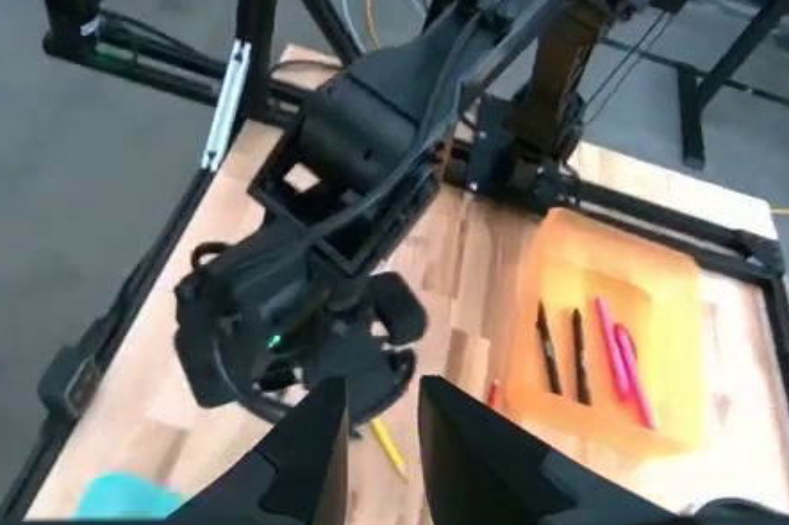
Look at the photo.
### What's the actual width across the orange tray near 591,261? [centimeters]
I'd say 20.8 centimetres.

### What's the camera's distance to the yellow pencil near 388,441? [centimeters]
It's about 55.9 centimetres away.

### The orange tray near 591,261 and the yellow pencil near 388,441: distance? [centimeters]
About 37.9 centimetres.

